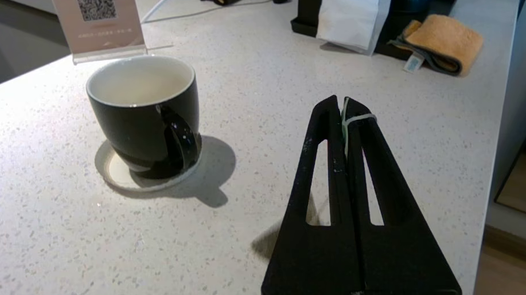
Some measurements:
Which way should the cup slide to reach the nearer side edge of the photo, left or right? Answer in JSON. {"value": "left"}
Laying a cloth over one half of the frame, left or right, which half leaves the cup covered? Answer in JSON. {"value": "left"}
